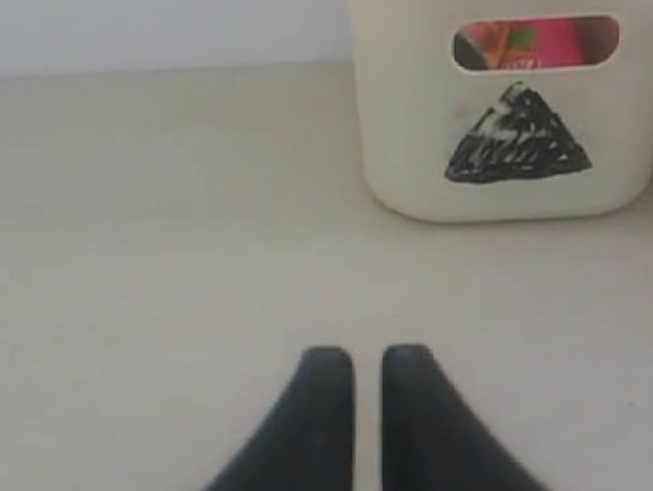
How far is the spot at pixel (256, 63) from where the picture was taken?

68.8 centimetres

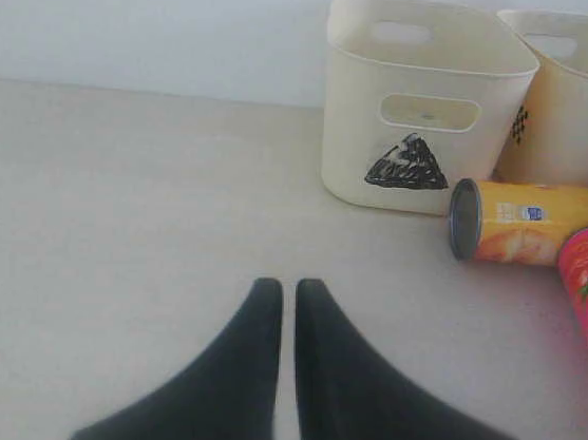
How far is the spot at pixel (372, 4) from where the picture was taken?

60.1 centimetres

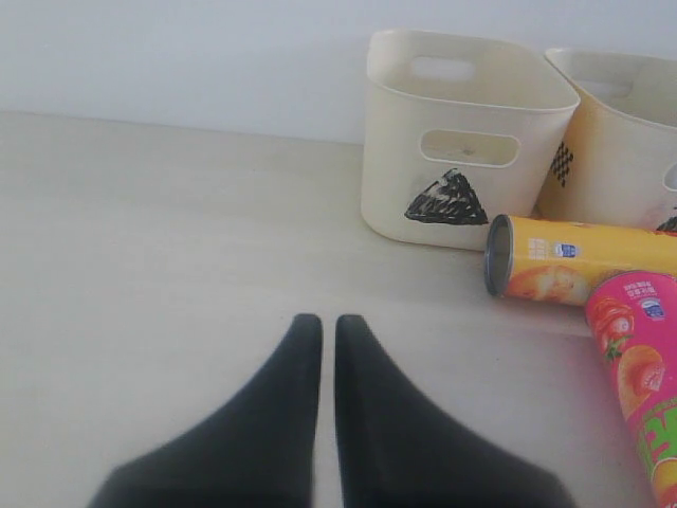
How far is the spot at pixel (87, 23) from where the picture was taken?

61.8 centimetres

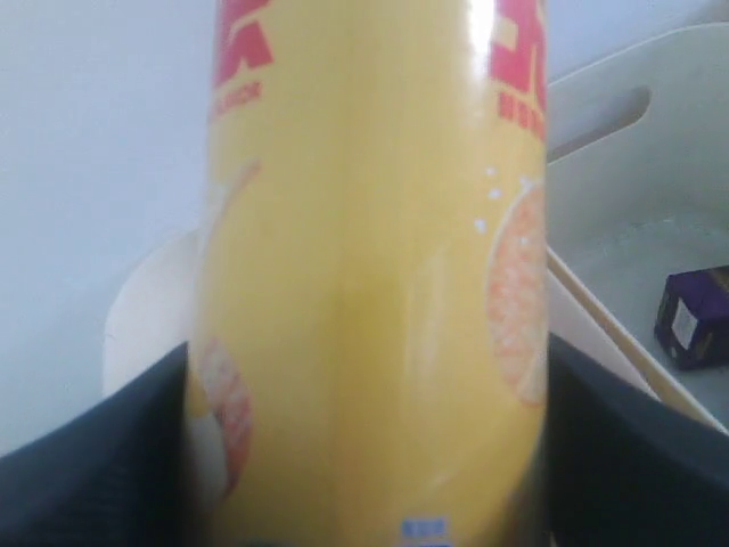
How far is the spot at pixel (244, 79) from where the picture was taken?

8.5 centimetres

